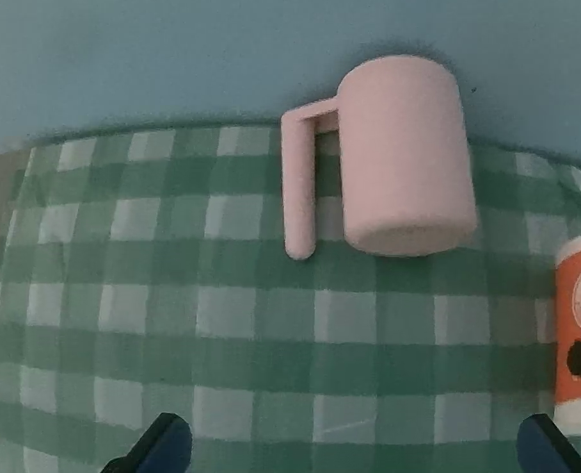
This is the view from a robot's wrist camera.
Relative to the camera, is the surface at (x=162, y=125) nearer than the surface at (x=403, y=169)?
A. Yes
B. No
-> B
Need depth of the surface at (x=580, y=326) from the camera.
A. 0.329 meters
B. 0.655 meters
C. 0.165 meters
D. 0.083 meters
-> C
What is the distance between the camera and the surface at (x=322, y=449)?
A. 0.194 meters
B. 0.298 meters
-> A
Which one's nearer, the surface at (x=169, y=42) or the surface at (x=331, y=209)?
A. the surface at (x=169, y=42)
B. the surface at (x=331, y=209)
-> A
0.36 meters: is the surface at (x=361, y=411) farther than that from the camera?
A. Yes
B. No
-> B
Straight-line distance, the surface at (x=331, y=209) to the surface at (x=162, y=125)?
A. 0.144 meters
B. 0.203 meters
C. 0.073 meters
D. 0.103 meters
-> A
